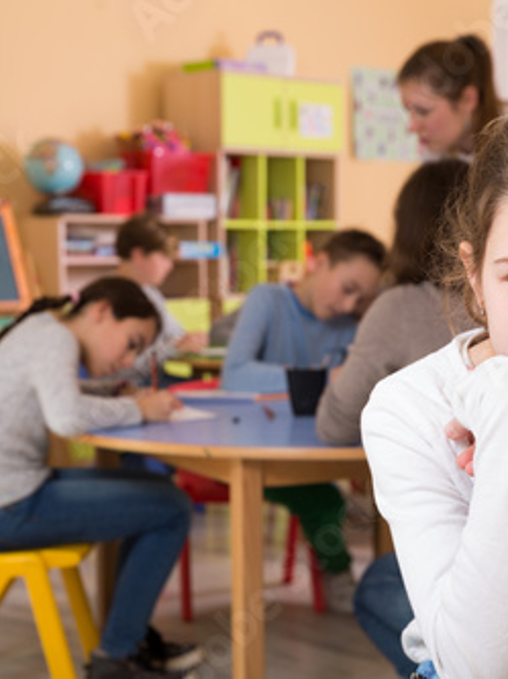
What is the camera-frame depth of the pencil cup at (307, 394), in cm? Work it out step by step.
Opposite edges: (307, 368), (307, 416)
Actual size parallel to the image plane ≈ 10.8 cm
Apparent size = 416 − 368 = 48 px
Focal length ≈ 1160 px
Distance = focal length × actual size ÷ apparent size = 1160 × 10.8 ÷ 48 = 261.0 cm
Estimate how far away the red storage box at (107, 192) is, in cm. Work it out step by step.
Opposite edges: (76, 191), (147, 195)
Actual size parallel to the image plane ≈ 34.8 cm
Apparent size = √((147 − 76)² + (195 − 191)²) = 71 px
Distance = focal length × actual size ÷ apparent size = 1160 × 34.8 ÷ 71 = 568.6 cm
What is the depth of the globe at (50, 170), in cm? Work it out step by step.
Opposite edges: (23, 166), (83, 166)
Actual size parallel to the image plane ≈ 28.4 cm
Apparent size = 83 − 23 = 60 px
Distance = focal length × actual size ÷ apparent size = 1160 × 28.4 ÷ 60 = 549.1 cm
